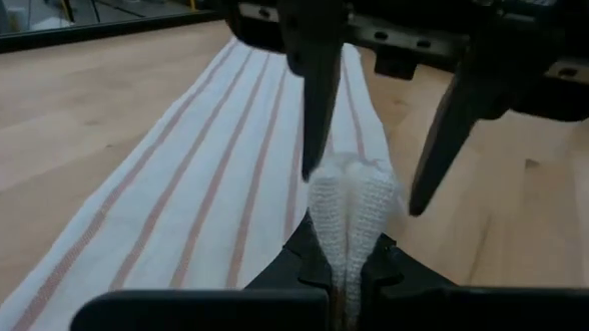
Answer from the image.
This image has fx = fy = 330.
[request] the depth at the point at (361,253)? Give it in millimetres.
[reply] Its depth is about 71 millimetres.
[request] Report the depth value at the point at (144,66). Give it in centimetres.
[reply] 45.9 centimetres or so.
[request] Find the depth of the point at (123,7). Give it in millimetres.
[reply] The depth is 3690 millimetres.
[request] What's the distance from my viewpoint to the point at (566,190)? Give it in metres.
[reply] About 0.327 metres.
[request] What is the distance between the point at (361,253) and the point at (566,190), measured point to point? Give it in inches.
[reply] My estimate is 14.5 inches.
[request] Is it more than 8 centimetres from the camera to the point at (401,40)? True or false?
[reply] True.
